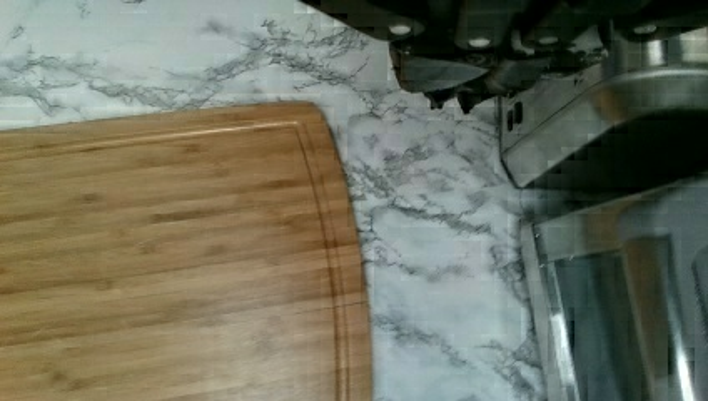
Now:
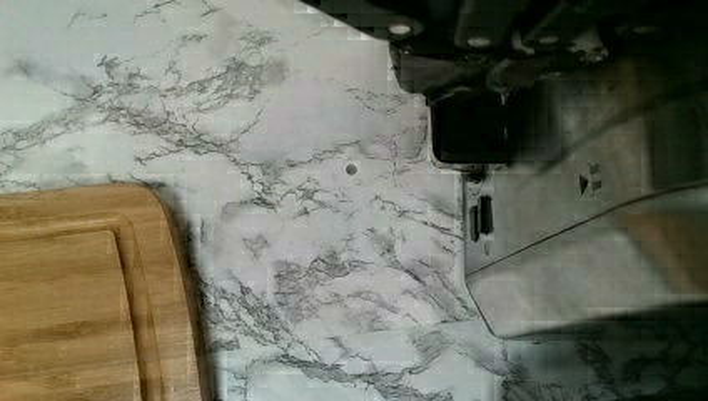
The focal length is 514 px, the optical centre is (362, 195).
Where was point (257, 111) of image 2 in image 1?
[366, 57]
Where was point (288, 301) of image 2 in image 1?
[392, 174]
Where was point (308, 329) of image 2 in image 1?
[405, 190]
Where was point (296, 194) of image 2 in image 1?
[393, 110]
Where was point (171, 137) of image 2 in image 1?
[314, 74]
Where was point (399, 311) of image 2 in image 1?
[458, 180]
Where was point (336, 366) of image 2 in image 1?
[423, 210]
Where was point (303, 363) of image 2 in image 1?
[403, 208]
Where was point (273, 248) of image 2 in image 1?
[381, 142]
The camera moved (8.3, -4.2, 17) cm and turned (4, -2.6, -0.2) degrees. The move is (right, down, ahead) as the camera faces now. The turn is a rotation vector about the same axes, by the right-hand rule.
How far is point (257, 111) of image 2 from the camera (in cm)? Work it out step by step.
Same point in image 1: (366, 57)
Lens distortion: small
Without the rotation = (366, 57) rotated by (-4, 2.6, 0.2) degrees = (390, 95)
Parallax in x = 390 - 257 = 133 px
Pixels from centre = 390 - 362 = 28 px
Depth = (focal length * move right - pixels from centre * move ahead) / parallax = (514 * 8.3 - 28 * 17) / 133 = (4266.2 - 476) / 133 = 3790.2 / 133 = 28.5 cm
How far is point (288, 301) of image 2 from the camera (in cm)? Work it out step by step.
Same point in image 1: (392, 174)
Lens distortion: small
Without the rotation = (392, 174) rotated by (-4, 2.6, 0.2) degrees = (415, 210)
Parallax in x = 415 - 288 = 127 px
Pixels from centre = 415 - 362 = 53 px
Depth = (focal length * move right - pixels from centre * move ahead) / parallax = (514 * 8.3 - 53 * 17) / 127 = (4266.2 - 901) / 127 = 3365.2 / 127 = 26.5 cm
